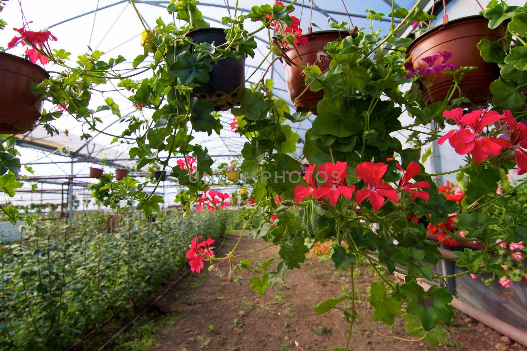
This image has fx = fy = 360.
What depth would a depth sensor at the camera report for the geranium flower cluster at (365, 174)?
around 0.32 m
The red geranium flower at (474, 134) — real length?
around 0.07 m
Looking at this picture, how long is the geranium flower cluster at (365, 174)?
around 0.12 m
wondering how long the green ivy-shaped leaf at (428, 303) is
around 0.06 m
